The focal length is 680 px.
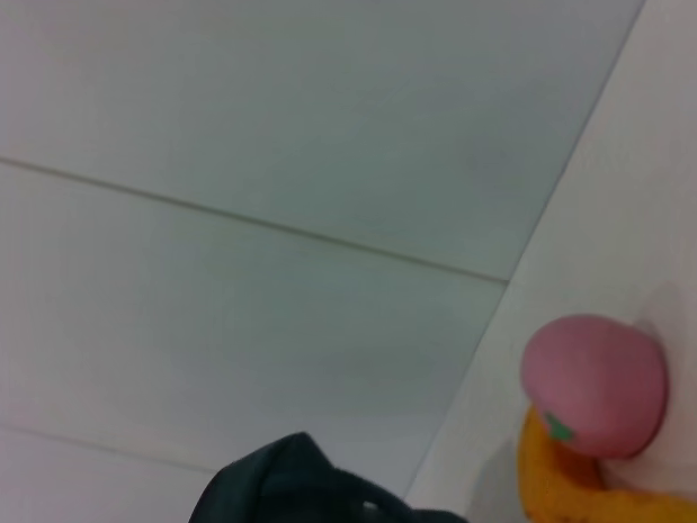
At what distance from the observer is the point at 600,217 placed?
43.1cm

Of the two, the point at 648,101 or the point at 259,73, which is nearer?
the point at 648,101

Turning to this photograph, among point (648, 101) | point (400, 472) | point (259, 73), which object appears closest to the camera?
point (648, 101)

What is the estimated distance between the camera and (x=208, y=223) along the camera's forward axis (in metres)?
0.580

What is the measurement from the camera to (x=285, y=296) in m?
0.622

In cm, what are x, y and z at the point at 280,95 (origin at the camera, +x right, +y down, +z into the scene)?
(-5.0, -12.3, 50.4)

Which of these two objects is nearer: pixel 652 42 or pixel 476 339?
pixel 652 42

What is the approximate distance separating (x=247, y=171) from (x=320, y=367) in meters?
0.226

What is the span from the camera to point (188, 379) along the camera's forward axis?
2.304ft

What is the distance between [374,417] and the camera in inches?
28.21

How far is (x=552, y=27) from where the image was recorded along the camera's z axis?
46.1 cm

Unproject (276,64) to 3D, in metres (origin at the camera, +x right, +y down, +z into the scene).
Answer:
(-0.052, -0.141, 0.491)

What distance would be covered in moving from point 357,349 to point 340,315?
46mm

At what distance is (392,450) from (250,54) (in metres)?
0.455

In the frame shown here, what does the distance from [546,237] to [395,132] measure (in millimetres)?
142

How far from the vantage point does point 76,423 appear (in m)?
0.763

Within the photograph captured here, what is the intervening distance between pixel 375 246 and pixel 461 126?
0.129m

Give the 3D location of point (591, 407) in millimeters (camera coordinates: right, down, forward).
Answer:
(106, 64, 300)

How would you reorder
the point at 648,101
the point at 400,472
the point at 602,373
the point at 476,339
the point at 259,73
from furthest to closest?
the point at 400,472 > the point at 476,339 > the point at 259,73 > the point at 648,101 > the point at 602,373

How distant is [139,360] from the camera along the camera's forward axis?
2.265 feet

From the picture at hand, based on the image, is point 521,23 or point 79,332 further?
point 79,332

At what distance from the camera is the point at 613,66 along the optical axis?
1.561 feet

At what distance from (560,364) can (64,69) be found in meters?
0.407
